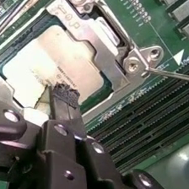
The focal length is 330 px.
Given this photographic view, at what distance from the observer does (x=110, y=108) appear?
196 millimetres

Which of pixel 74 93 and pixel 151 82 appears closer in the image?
pixel 74 93

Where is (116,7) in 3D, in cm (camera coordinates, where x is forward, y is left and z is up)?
(17.4, -1.0, 4.3)

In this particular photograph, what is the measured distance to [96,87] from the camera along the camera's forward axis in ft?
0.602

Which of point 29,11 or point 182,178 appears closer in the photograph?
point 29,11

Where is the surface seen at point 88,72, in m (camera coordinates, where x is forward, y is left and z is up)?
(0.179, 0.004, 0.011)

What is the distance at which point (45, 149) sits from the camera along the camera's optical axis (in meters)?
0.102

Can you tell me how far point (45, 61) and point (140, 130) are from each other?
7.3 centimetres

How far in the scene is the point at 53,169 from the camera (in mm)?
90

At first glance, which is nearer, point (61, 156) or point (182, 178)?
point (61, 156)

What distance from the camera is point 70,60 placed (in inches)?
6.87

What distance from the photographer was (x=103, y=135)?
0.668 feet

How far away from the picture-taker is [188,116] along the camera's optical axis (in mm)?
207

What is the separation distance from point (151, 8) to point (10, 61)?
0.245 ft

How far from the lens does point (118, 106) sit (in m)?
0.197

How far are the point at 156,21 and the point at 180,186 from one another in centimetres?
9.4

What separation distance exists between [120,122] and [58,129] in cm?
8.4
